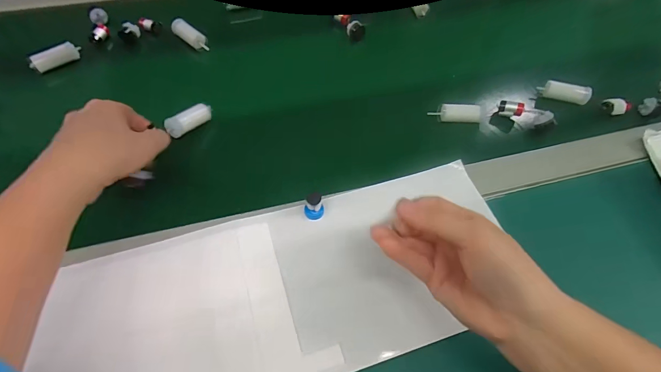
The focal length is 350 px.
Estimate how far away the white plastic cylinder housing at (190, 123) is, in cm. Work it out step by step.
Edge pixels: (166, 131), (211, 108)
Real size ≈ 5.5 cm
Apparent size = √((211 − 166)² + (131 − 108)²) = 51 px
Distance from the camera = focal length × real size ÷ apparent size = 350 × 5.5 ÷ 51 = 37.7 cm
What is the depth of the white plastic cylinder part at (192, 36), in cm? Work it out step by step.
Edge pixels: (172, 21), (209, 49)
Real size ≈ 6.3 cm
Apparent size = √((209 − 172)² + (49 − 21)²) = 46 px
Distance from the camera = focal length × real size ÷ apparent size = 350 × 6.3 ÷ 46 = 47.9 cm
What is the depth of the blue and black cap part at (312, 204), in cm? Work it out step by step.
Edge pixels: (314, 192), (314, 220)
Real size ≈ 2.6 cm
Apparent size = 220 − 192 = 28 px
Distance from the camera = focal length × real size ÷ apparent size = 350 × 2.6 ÷ 28 = 32.5 cm
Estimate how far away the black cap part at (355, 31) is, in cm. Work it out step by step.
Edge pixels: (355, 20), (355, 42)
Real size ≈ 3.1 cm
Apparent size = 42 − 20 = 22 px
Distance from the camera = focal length × real size ÷ apparent size = 350 × 3.1 ÷ 22 = 49.3 cm
